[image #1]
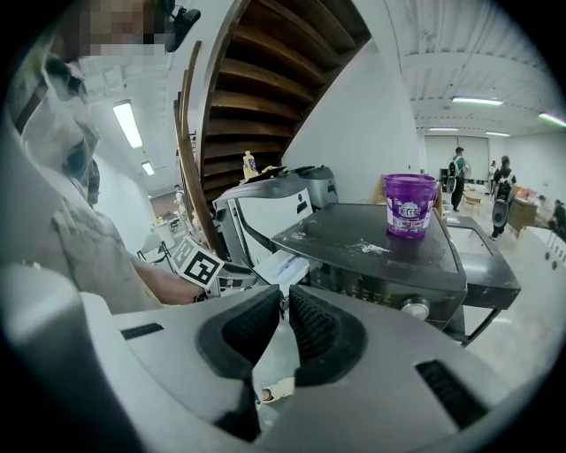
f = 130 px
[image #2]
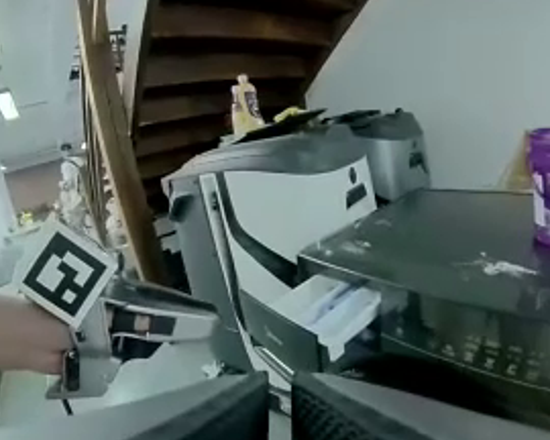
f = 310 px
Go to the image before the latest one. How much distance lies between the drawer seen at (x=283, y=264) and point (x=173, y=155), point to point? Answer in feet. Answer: approximately 14.2 ft
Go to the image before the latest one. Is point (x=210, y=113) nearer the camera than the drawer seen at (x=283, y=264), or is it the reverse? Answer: the drawer seen at (x=283, y=264)
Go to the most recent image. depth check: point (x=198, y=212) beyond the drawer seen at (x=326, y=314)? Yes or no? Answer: yes
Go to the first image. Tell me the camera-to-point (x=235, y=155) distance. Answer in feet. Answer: approximately 5.3 ft
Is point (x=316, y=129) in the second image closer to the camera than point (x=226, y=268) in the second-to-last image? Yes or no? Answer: no
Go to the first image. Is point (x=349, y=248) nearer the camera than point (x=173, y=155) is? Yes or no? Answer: yes
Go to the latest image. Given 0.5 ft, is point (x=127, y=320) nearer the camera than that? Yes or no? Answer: no
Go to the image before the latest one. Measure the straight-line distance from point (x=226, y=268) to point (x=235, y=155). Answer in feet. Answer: approximately 5.7 ft
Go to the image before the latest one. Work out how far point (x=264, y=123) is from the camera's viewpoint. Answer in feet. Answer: approximately 4.8 ft
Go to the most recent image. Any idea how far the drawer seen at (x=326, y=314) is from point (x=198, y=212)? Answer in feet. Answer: approximately 2.2 ft
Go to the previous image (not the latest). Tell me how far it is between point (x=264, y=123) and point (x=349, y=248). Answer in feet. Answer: approximately 5.9 ft
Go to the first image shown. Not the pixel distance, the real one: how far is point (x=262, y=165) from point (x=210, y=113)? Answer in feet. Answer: approximately 3.8 ft
